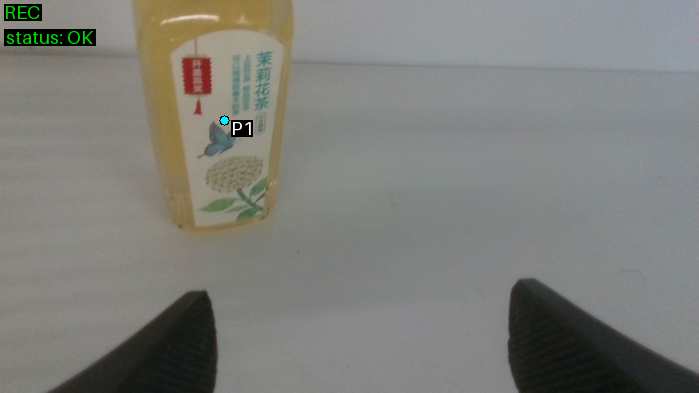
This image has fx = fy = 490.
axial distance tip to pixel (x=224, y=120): 0.123 metres
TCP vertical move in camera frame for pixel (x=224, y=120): up
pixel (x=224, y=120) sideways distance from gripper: 0.061 metres to the left
